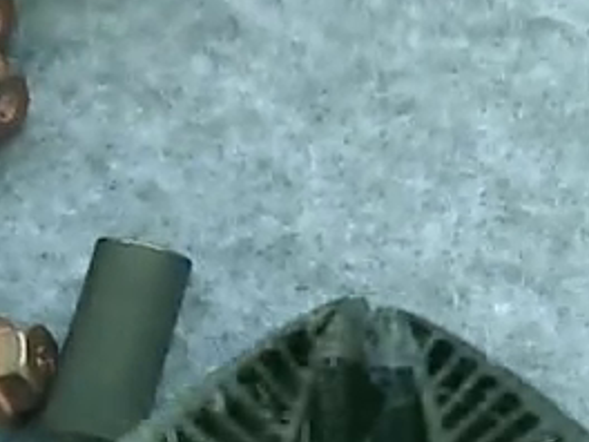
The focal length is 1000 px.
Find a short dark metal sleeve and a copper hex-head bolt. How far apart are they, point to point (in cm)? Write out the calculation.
Short dark metal sleeve: at (126, 322), depth ≈ 17.5 cm
Copper hex-head bolt: at (1, 378), depth ≈ 17.3 cm
Offset across the image ≈ 2.3 cm
Depth offset = 17.5 − 17.3 = 0.2 cm
Total distance = √(offset across the image² + depth offset²) = √(2.3² + 0.2²) = 2.3 cm
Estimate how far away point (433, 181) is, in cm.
19.6
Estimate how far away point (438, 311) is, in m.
0.19
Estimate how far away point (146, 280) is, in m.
0.18
